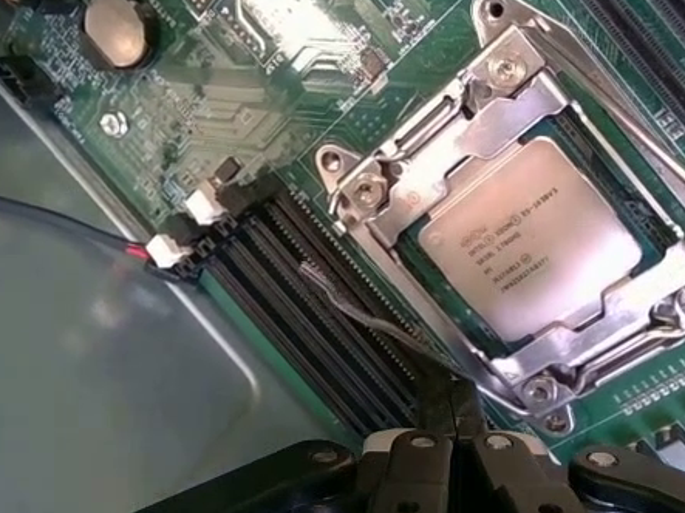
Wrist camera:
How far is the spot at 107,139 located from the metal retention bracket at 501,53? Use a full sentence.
From the spot at 107,139 to the metal retention bracket at 501,53 it is 12.3 cm.

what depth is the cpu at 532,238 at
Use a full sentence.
The distance between the camera and the cpu at 532,238 comes out to 14.3 cm.

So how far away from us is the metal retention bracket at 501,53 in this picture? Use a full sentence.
Along the camera's viewing axis, the metal retention bracket at 501,53 is 13.3 cm out.

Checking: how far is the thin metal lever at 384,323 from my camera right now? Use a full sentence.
The thin metal lever at 384,323 appears at a camera distance of 17.4 cm.

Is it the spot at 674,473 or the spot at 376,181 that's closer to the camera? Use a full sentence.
Between the spot at 674,473 and the spot at 376,181, the one that comes first in depth is the spot at 674,473.

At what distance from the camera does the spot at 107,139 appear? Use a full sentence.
The distance between the camera and the spot at 107,139 comes out to 19.2 cm.

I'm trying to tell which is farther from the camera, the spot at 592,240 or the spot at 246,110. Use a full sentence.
Of the spot at 592,240 and the spot at 246,110, the camera is farther from the spot at 246,110.

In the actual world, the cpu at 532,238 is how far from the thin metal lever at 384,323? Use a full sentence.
The direct distance between the cpu at 532,238 and the thin metal lever at 384,323 works out to 5.1 cm.

